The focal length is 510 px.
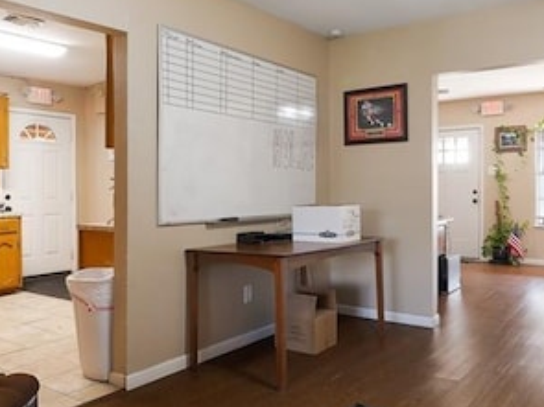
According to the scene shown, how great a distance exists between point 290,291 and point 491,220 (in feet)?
16.5

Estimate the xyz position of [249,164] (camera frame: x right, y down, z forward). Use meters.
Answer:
(-0.17, -0.29, 3.81)

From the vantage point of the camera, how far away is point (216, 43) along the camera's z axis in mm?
3494

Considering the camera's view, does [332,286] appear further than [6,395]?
Yes

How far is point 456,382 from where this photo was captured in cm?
302

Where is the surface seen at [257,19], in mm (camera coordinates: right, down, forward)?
(-117, -1407, 3868)

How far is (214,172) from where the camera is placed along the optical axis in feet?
11.5

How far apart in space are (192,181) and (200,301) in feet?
2.63

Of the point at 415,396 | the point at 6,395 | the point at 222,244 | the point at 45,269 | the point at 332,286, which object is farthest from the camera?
the point at 45,269

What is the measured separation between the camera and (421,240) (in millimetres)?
4204

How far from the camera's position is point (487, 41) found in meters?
3.88

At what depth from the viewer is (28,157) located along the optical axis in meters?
6.30

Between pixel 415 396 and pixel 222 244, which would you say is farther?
pixel 222 244

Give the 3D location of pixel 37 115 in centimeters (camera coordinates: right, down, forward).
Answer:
(-296, -112, 637)

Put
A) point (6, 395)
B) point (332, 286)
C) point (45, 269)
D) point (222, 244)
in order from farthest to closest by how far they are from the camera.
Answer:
point (45, 269) > point (332, 286) > point (222, 244) > point (6, 395)

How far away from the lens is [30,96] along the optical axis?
622cm

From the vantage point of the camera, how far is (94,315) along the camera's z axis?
297cm

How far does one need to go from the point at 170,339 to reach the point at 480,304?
3.21 m

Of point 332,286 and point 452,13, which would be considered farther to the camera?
point 332,286

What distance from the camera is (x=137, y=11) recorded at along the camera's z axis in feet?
9.67

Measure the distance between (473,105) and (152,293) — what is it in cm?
663

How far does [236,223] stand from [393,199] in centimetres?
143

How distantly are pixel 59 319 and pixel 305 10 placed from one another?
10.9ft
